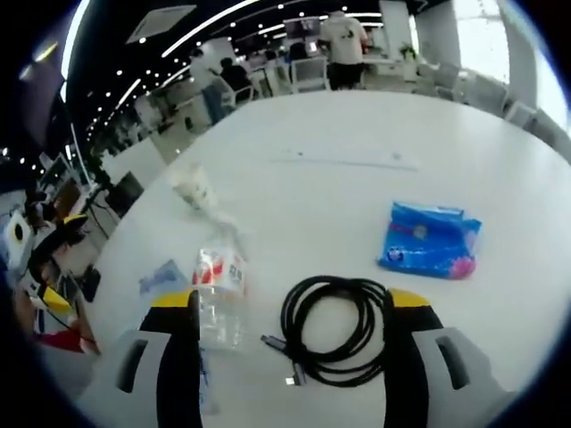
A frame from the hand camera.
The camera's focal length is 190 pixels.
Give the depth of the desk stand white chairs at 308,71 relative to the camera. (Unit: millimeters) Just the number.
1748
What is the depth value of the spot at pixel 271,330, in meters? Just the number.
0.170
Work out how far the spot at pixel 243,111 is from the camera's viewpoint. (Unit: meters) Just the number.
0.796
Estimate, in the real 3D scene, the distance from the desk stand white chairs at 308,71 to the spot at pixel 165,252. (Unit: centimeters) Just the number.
227.1
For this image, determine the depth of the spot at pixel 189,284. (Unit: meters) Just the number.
0.226
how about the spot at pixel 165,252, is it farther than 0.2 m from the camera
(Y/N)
Y
